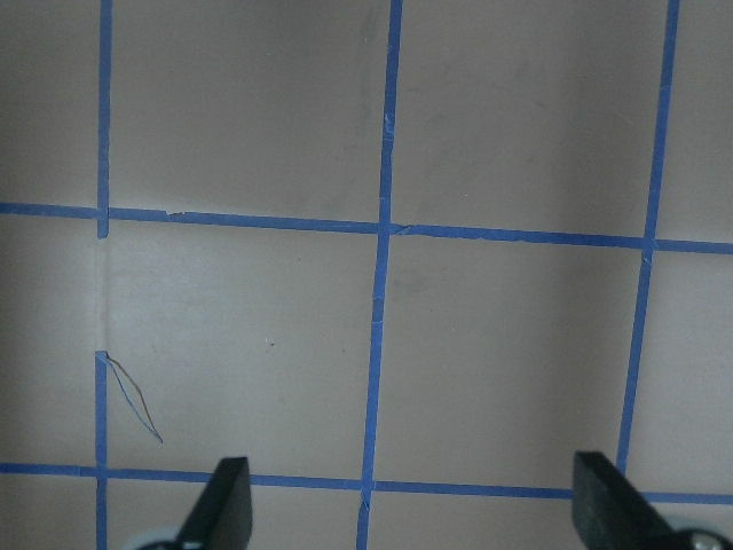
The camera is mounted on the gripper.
[request] What's the z-distance of the point at (521, 39) from the camera? Don't use digits.
[reply] four hundred fifty-four millimetres
[request] What's the z-distance of the point at (316, 385) from the camera? Don't use digits.
[reply] four hundred eighty-eight millimetres
[request] What's the z-distance of the point at (159, 312) from the camera? Don't use digits.
[reply] four hundred seventy-eight millimetres
[request] What's the z-distance of the point at (591, 525) from the camera? Don't use digits.
[reply] one hundred thirty-four millimetres
[request] What's the z-distance of the point at (276, 238) from the camera? Don't use digits.
[reply] four hundred seventy-one millimetres
